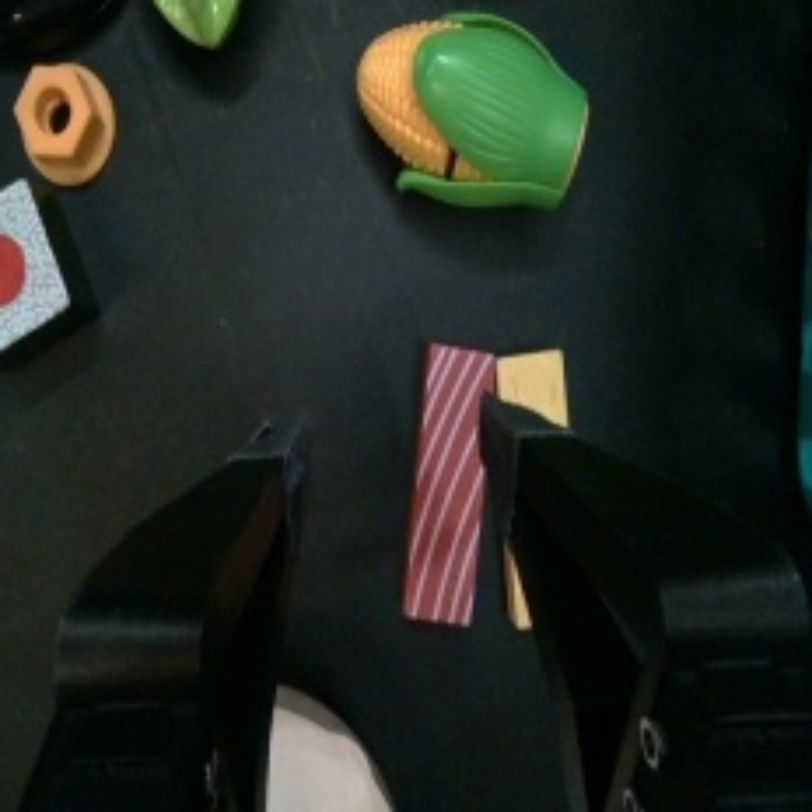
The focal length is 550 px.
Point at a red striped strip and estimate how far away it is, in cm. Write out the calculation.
Location: (449, 481)
Opposite edges: (413, 482), (479, 487)
Span in the image = √((479 - 413)² + (487 - 482)²) = 66 px
True span ≈ 2.4 cm
Distance = focal length × true span / span in the image = 550 × 2.4 / 66 = 20.0 cm
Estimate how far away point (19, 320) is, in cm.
17.5
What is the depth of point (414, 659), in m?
0.20
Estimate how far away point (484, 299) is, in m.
0.21
